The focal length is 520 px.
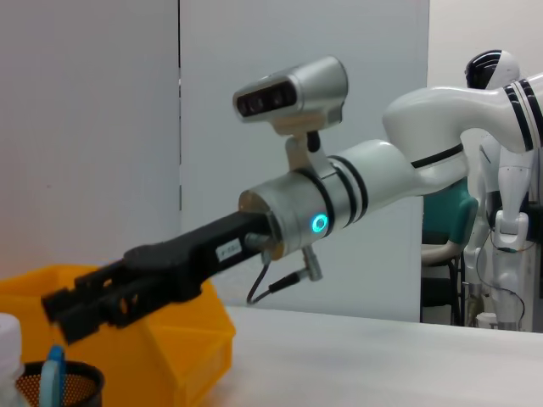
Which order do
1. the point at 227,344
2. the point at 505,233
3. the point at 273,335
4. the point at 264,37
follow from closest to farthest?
the point at 227,344 < the point at 273,335 < the point at 264,37 < the point at 505,233

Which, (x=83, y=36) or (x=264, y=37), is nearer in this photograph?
(x=83, y=36)

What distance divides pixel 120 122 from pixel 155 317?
0.29 meters

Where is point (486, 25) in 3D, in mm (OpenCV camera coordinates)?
(985, -805, 2332)

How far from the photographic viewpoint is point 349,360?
62.6cm

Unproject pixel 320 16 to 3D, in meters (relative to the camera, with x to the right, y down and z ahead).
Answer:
(0.084, -0.293, 0.804)

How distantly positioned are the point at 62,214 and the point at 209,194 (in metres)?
0.31

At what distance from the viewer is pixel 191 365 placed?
0.45 meters

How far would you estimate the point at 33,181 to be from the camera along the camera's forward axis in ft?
1.83

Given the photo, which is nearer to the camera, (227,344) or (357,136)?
(227,344)

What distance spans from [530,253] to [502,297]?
19.5 centimetres

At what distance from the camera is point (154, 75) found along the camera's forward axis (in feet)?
2.62

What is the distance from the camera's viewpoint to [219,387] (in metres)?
0.55

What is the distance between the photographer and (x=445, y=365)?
0.62 m

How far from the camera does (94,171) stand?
2.165ft

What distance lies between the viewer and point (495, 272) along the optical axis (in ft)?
5.73

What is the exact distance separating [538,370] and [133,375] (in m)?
0.46

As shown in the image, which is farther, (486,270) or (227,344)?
(486,270)

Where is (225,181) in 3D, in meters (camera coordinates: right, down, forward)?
(-0.068, -0.041, 0.865)

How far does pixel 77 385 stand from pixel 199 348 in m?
0.21

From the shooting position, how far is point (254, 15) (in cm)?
83.1

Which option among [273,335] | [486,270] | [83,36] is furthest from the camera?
[486,270]

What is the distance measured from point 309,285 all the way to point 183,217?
0.24 metres
